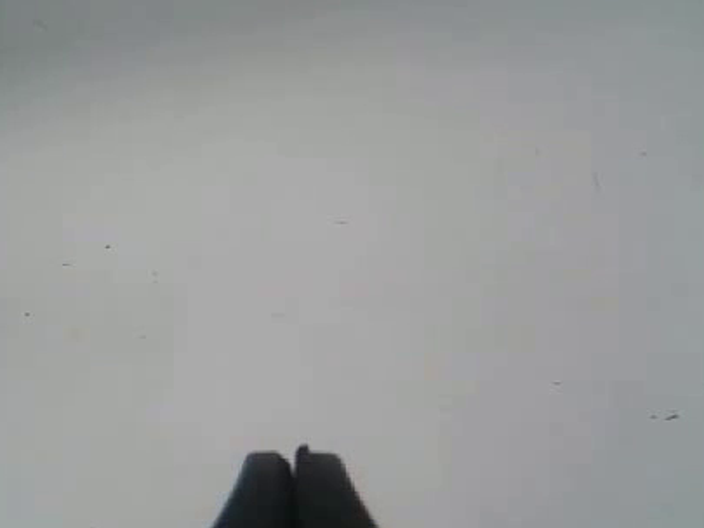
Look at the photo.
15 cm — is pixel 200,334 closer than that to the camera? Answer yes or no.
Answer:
No
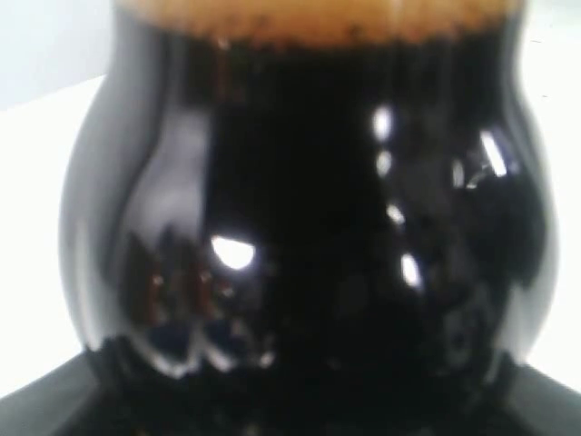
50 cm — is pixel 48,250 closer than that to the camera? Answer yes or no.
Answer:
Yes
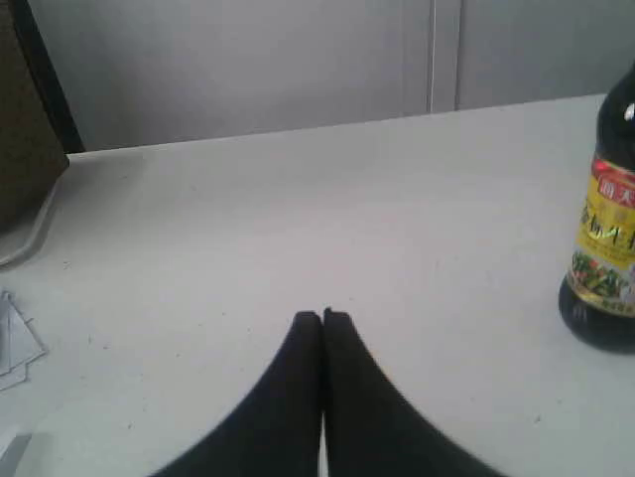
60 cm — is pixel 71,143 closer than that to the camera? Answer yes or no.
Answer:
No
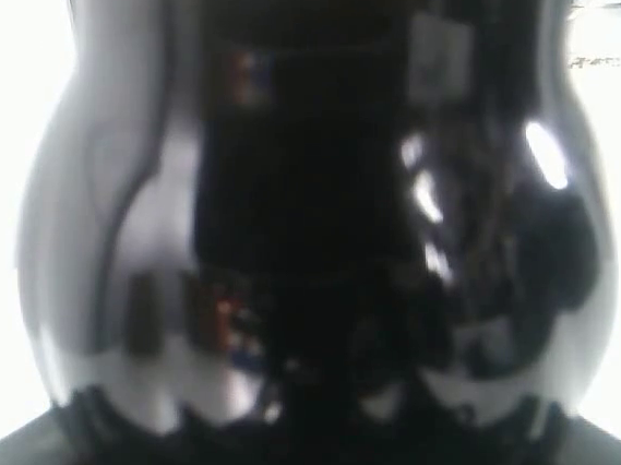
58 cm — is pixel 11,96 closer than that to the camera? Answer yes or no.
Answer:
No
